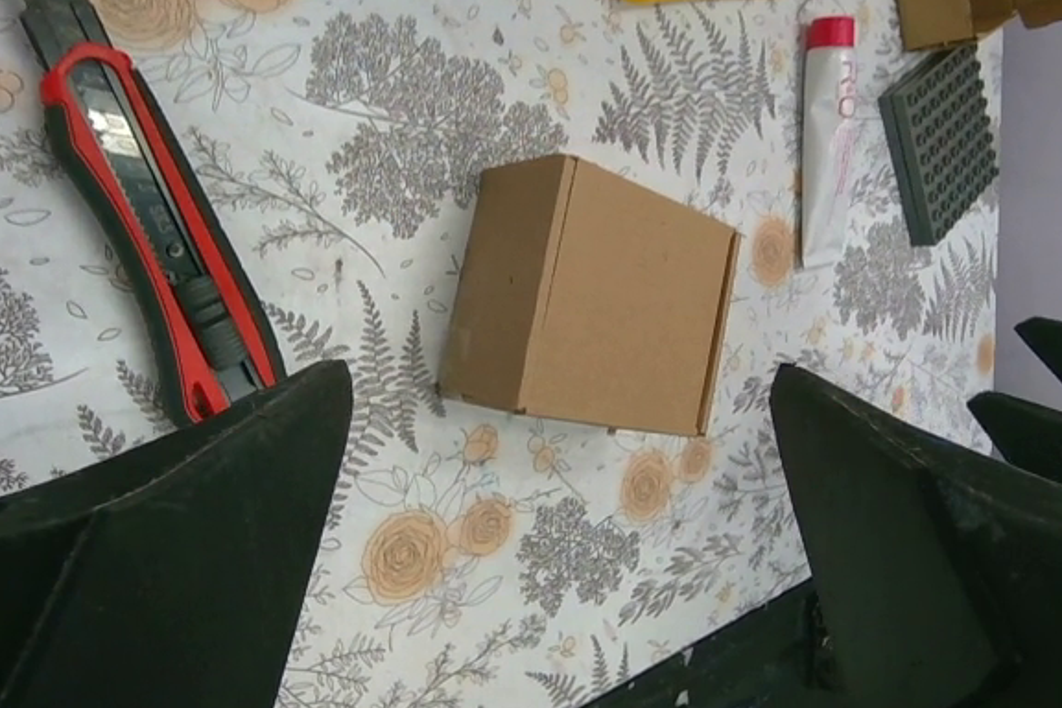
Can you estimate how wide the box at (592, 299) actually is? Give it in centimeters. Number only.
12.5
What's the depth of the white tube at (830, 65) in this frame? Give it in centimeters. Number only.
45.7
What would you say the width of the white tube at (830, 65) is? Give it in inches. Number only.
1.4
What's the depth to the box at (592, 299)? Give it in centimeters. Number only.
29.1
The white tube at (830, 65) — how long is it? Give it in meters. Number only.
0.160
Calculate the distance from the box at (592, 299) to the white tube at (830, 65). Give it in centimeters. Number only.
27.2
